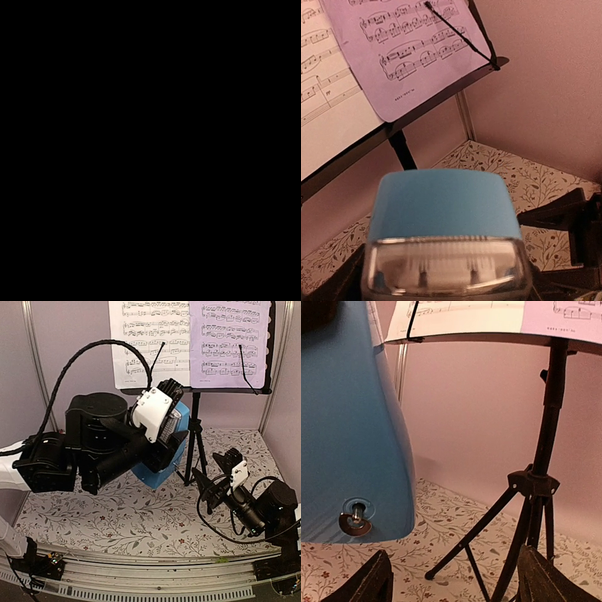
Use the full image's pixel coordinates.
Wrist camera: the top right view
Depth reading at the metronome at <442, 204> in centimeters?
6.9cm.
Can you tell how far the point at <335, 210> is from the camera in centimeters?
65.7cm.
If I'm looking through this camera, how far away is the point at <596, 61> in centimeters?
44.3cm.
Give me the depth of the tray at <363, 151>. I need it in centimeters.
18.5cm.
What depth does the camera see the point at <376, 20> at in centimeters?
18.6cm.
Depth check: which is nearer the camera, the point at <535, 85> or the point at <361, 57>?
The point at <361, 57>.
